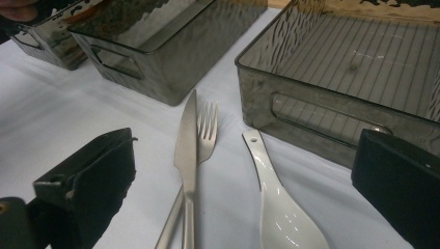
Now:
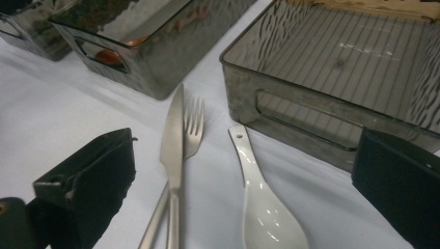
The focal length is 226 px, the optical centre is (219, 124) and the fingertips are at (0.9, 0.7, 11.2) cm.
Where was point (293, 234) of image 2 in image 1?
[313, 239]
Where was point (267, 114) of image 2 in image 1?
[281, 117]
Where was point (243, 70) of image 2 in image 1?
[258, 72]
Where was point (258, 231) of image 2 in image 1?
[277, 236]
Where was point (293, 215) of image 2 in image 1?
[312, 219]
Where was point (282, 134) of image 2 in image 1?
[297, 138]
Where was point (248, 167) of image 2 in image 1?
[263, 171]
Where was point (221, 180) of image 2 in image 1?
[236, 184]
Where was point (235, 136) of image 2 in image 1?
[249, 140]
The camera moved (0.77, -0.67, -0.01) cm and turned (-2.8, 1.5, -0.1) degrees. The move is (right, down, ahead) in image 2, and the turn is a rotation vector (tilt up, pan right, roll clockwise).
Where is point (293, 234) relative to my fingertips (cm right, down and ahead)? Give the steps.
Same point in image 1: (313, 239)
Lens distortion: small
With the camera's turn undone = (313, 239) rotated by (2.8, -1.5, 0.1) degrees = (304, 224)
Shift in x = 304 − 293 = 11 px
Pixels from centre = 304 − 219 = 85 px
Depth = (focal length × move right − pixels from centre × move ahead) / shift = (226 × 0.77 − 85 × (-0.01)) / 11 = (174.02 − (-0.85)) / 11 = 174.87 / 11 = 15.9 cm
Right of the camera ≈ 5.2 cm
Down from the camera ≈ 7.9 cm
From the fingertips = (right, down, depth) − fingertips = (5.2, 7.9, 15.9) − (0.9, 0.7, 11.2) = (4.3, 7.2, 4.7) cm
Between the fingers? no
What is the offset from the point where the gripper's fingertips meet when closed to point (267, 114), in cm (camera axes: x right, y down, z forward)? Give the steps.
Same point in image 1: (281, 117)
Lens distortion: small
With the camera's turn undone = (281, 117) rotated by (2.8, -1.5, 0.1) degrees = (275, 106)
Shift in x = 275 − 267 = 8 px, too small to triangulate
Estimated depth ≈ 19.5 cm
Right of the camera = (x − centre x) × depth / focal length = (267 − 219) × 19.5 / 226 = 4.1 cm
Down from the camera = (y − centre y) × depth / focal length = (114 − 124) × 19.5 / 226 = -0.9 cm
From the fingertips = (right, down, depth) − fingertips = (4.1, -0.9, 19.5) − (0.9, 0.7, 11.2) = (3.2, -1.6, 8.3) cm
Between the fingers? no
